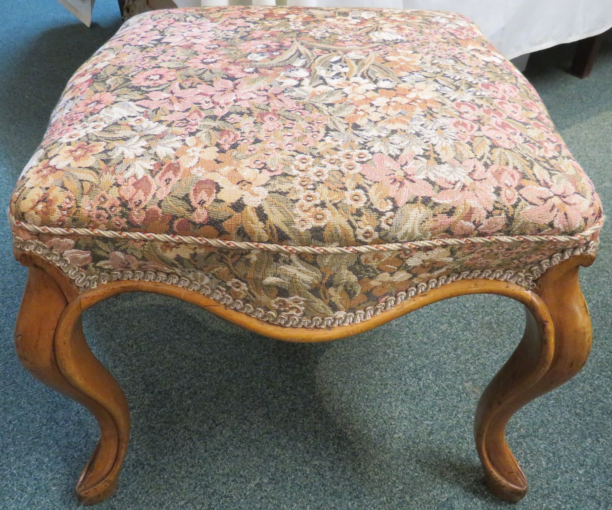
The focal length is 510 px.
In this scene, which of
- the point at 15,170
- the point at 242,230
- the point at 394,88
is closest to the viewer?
the point at 242,230

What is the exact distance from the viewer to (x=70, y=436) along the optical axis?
28.4 inches

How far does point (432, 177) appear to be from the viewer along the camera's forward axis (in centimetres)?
46

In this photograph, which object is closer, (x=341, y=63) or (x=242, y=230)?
(x=242, y=230)

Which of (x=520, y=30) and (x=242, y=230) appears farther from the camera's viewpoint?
(x=520, y=30)

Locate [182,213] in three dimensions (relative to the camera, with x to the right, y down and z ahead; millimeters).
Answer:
(-107, -36, 444)

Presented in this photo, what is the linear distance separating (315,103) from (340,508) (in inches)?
19.7

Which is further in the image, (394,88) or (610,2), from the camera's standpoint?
(610,2)

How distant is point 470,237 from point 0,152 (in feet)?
3.98

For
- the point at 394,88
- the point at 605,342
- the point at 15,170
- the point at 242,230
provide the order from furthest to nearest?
1. the point at 15,170
2. the point at 605,342
3. the point at 394,88
4. the point at 242,230

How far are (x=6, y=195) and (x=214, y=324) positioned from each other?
62 centimetres

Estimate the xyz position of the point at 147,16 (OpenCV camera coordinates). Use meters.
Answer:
(-0.23, -0.34, 0.74)

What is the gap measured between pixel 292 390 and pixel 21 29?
5.58 ft

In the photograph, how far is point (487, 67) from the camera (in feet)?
2.03

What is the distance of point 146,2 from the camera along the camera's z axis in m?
1.37

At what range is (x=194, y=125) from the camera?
502mm

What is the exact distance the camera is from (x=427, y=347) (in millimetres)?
854

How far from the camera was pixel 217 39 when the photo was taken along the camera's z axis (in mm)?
656

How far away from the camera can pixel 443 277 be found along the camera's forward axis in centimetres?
51

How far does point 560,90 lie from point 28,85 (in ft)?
5.13

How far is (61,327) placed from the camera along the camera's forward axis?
0.50 meters

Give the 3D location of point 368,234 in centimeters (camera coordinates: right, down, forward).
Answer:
(5, -2, 45)

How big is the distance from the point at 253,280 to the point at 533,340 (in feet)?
1.00
